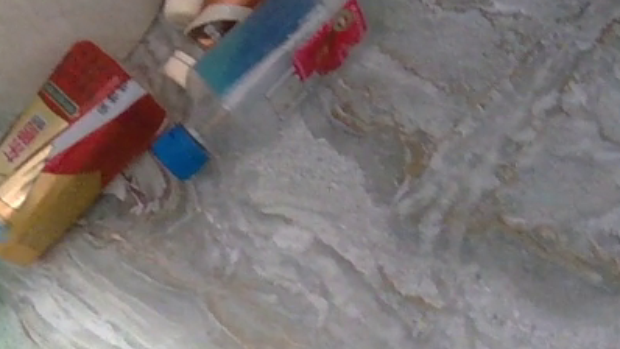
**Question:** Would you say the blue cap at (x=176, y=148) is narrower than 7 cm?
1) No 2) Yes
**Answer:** 2)

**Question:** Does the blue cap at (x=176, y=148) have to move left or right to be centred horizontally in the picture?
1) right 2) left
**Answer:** 1)

